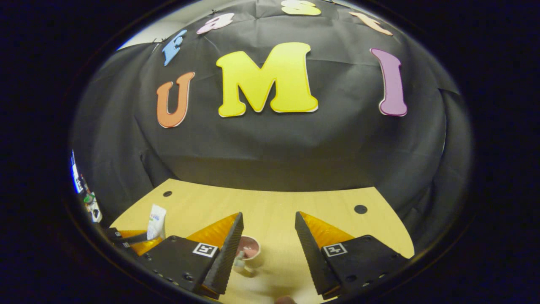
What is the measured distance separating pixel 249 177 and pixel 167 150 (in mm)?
485

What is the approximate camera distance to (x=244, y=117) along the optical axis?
0.429 meters

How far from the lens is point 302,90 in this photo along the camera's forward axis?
1.178 ft

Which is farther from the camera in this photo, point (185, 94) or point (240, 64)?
point (185, 94)

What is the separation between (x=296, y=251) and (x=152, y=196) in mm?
710

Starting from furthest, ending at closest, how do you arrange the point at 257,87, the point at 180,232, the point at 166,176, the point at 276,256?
the point at 166,176 → the point at 257,87 → the point at 180,232 → the point at 276,256

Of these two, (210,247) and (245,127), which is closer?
(210,247)

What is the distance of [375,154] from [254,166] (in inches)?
17.40

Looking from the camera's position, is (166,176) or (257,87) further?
(166,176)

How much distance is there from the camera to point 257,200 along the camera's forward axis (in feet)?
1.566

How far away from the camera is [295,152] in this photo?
1.432 feet

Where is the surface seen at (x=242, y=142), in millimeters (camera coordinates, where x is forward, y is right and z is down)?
(466, -85, -87)

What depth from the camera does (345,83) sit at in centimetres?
31.9

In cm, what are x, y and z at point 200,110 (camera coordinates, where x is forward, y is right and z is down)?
(46.9, -26.8, -24.8)

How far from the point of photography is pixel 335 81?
0.326 m

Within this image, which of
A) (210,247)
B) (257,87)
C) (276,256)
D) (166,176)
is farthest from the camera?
(166,176)

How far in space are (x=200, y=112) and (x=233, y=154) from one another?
240mm

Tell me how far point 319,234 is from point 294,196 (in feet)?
1.301

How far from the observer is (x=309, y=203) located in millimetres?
431

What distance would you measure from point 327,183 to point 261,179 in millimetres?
243

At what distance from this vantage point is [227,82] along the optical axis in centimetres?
40.4

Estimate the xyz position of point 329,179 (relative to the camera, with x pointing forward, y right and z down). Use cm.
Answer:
(45.6, 21.9, 5.6)

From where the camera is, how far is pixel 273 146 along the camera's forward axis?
0.444 m
